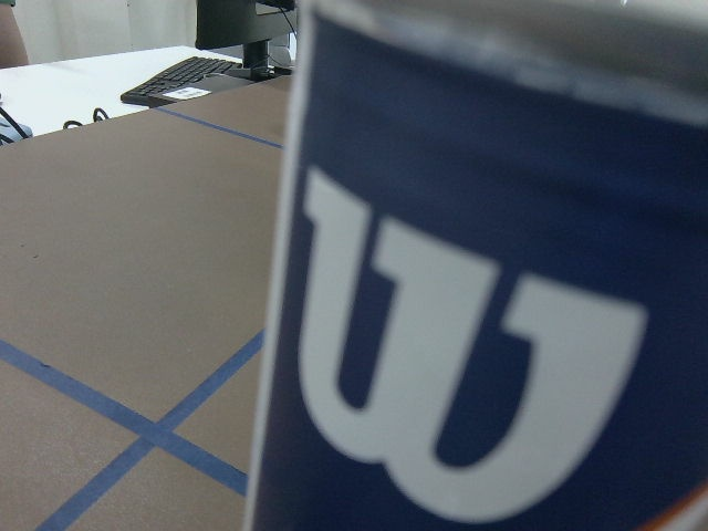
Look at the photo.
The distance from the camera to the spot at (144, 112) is 67.3cm.
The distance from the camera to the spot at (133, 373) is 28.8cm.
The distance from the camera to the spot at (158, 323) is 32.6cm.
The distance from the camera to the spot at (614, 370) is 10.3cm.
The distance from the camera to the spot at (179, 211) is 45.6cm.
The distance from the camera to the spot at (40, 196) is 44.9cm.
